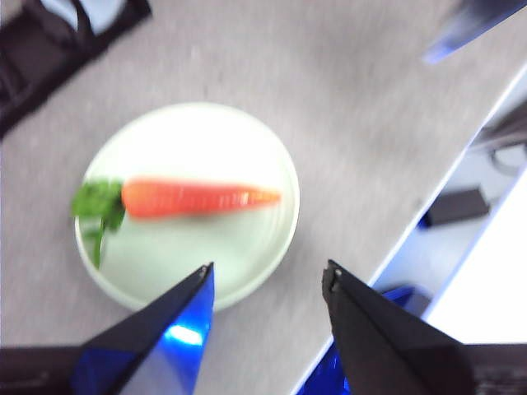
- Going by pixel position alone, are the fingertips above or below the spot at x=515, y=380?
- Above.
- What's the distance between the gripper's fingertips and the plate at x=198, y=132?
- 28.5 cm.
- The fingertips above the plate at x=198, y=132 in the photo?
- No.
